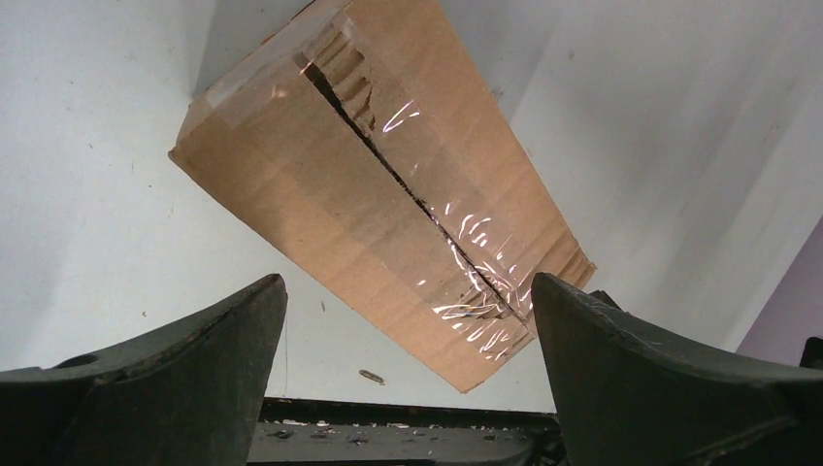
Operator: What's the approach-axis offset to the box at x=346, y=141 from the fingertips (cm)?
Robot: 3.1 cm
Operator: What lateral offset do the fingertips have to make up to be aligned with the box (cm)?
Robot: 2.0 cm to the left
